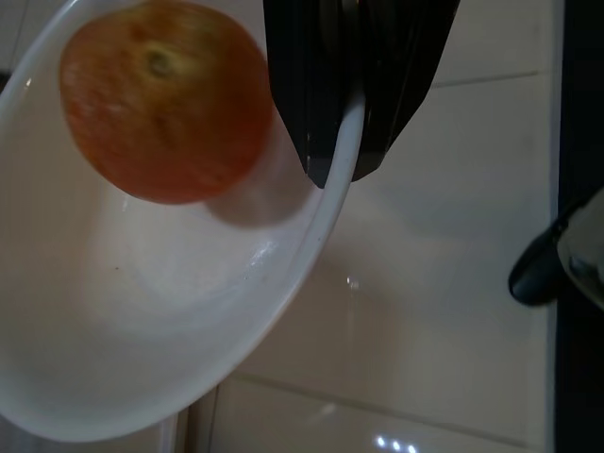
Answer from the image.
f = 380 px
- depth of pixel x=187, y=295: 0.143 m
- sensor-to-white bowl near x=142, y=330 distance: 0.138 m
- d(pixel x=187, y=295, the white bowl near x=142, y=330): 0.020 m
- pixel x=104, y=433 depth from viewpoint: 0.097 m
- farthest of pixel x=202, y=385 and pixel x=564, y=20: pixel x=564, y=20
